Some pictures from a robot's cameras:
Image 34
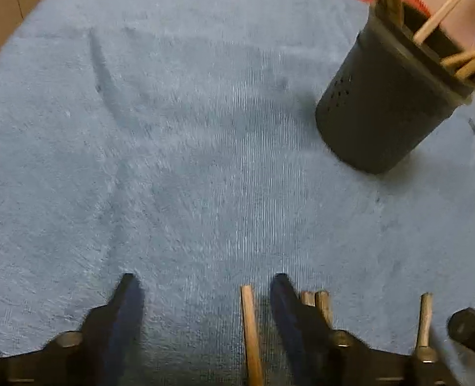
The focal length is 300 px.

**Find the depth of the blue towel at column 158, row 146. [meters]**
0.167 m.

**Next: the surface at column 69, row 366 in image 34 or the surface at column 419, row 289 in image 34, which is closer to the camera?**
The surface at column 69, row 366 in image 34.

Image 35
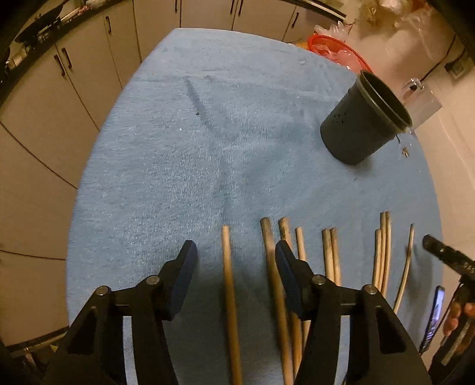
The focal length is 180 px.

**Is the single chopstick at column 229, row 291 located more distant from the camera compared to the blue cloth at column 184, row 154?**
No.

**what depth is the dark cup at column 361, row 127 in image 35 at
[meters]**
0.144 m.

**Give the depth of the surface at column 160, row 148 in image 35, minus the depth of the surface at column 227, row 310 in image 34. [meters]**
0.022 m.

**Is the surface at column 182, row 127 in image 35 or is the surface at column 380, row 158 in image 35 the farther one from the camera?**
The surface at column 380, row 158 in image 35.

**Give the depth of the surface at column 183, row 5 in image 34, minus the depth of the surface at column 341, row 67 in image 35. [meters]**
-0.073 m.

